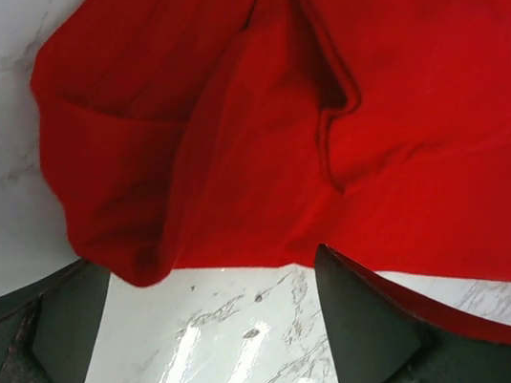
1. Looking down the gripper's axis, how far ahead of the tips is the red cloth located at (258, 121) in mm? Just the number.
46
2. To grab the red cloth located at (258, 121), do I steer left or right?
right
